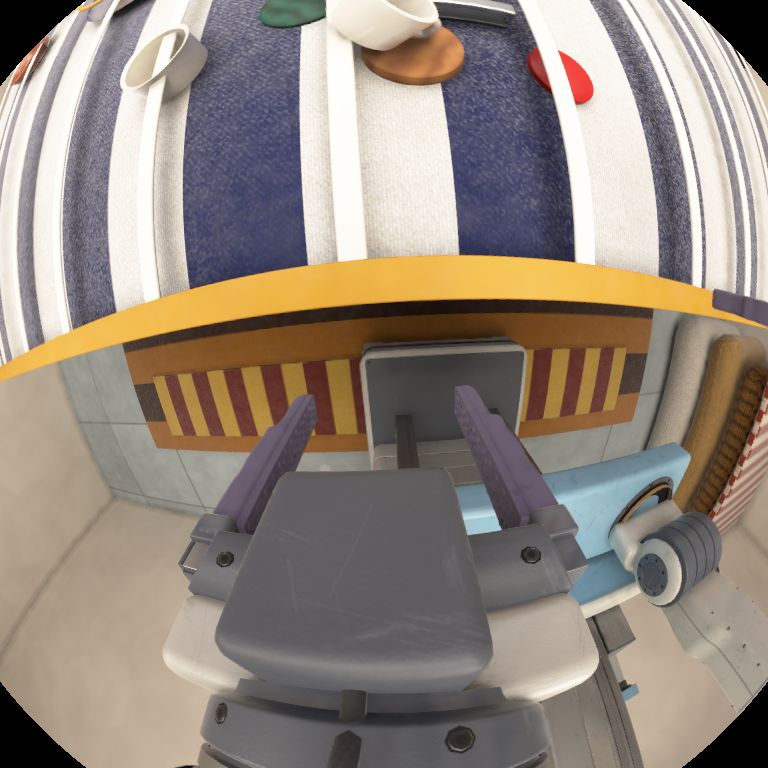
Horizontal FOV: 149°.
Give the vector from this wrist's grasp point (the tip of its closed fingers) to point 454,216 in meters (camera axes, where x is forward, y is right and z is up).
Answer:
(0.072, 0.066, 0.169)

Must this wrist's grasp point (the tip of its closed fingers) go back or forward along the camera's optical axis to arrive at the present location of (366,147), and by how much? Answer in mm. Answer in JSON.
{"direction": "forward", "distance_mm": 46}

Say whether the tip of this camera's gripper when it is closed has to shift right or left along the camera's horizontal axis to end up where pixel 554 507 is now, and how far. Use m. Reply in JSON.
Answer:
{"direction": "right", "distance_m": 0.049}

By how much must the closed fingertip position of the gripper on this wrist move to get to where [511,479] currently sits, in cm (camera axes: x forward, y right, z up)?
(-8.1, 4.2, -2.0)

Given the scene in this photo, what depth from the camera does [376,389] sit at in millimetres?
934

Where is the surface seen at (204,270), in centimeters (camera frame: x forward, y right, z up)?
(25.7, -19.3, 12.2)

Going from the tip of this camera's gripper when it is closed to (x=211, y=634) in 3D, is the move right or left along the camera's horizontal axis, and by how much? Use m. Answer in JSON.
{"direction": "left", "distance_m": 0.032}

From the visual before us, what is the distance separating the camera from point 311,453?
1296mm

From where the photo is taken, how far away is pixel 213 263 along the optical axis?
0.255 metres

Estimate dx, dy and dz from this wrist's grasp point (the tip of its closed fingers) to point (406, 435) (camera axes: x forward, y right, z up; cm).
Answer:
(67.7, 6.5, -13.9)

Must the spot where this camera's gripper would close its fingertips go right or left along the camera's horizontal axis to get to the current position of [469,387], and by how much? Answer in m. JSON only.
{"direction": "right", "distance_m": 0.047}

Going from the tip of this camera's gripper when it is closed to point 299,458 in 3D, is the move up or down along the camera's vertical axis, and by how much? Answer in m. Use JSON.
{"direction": "down", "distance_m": 0.024}

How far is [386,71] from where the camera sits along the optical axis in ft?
0.552

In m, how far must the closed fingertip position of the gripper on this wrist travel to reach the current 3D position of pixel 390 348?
0.774

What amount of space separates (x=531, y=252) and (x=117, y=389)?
1939 mm

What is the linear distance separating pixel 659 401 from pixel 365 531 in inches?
78.74

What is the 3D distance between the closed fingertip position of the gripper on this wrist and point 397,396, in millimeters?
776

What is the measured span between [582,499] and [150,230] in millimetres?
538

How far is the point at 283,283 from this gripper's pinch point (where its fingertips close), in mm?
133

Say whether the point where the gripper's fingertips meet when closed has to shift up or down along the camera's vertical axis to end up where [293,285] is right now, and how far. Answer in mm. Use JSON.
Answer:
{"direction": "up", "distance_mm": 91}
